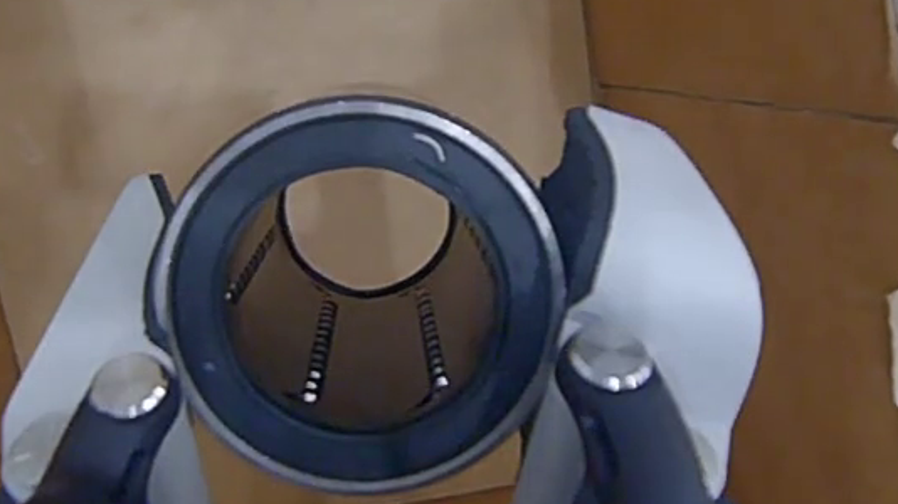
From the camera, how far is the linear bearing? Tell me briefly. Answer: Somewhere near 9.7 cm.
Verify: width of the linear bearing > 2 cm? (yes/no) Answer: Yes.
